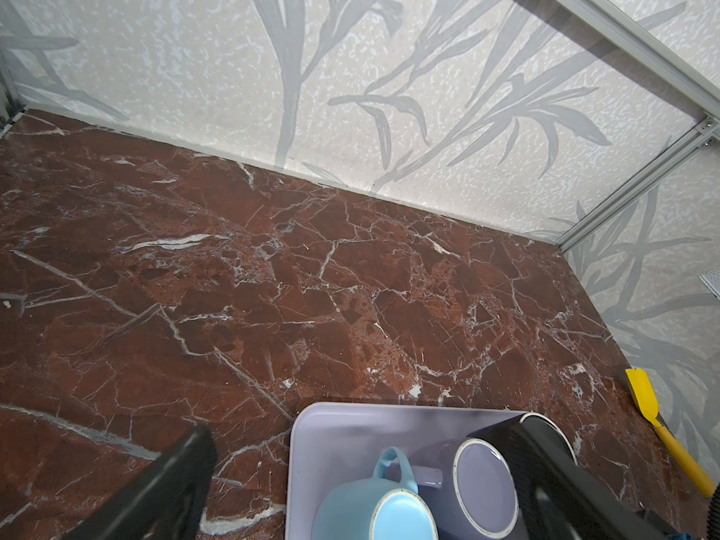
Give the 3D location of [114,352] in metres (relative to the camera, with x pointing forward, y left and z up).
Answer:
(0.307, 0.248, -0.078)

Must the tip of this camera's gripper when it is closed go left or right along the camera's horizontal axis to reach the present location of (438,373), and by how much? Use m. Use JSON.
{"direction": "right", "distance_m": 0.116}

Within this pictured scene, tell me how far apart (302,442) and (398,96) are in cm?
51.2

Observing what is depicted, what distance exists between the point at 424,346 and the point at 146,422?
0.349m

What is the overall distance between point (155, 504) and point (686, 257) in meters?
0.948

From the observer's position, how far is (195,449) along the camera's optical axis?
85 mm

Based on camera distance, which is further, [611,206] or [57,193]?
[611,206]

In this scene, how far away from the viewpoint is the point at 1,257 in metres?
0.315

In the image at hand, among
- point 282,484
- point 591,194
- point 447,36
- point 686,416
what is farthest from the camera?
point 591,194

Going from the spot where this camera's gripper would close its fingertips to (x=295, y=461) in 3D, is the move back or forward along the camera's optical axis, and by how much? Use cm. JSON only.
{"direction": "forward", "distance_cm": 21.6}

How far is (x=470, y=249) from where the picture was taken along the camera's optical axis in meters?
0.656

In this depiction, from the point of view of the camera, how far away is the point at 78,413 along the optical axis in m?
0.271

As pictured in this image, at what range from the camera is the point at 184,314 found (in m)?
0.354

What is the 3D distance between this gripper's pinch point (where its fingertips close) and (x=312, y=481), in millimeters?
265

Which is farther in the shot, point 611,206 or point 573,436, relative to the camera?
point 611,206

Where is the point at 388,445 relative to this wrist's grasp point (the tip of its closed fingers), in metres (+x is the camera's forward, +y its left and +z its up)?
(0.264, -0.034, -0.143)

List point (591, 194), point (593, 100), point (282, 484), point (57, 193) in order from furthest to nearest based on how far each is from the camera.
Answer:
1. point (591, 194)
2. point (593, 100)
3. point (57, 193)
4. point (282, 484)

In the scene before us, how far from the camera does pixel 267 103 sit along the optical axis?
1.653ft

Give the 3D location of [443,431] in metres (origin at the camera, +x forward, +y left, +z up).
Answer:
(0.394, -0.108, -0.196)

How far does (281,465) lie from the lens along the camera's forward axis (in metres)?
0.307

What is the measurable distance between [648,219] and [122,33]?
1.068 metres

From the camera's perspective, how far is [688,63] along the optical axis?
53.5cm

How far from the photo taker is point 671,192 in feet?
2.236

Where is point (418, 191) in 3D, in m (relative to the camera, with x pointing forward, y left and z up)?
(0.683, -0.132, 0.165)

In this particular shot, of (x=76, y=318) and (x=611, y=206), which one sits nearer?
(x=76, y=318)

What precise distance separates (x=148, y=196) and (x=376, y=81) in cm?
38.6

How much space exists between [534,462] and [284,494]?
0.956 ft
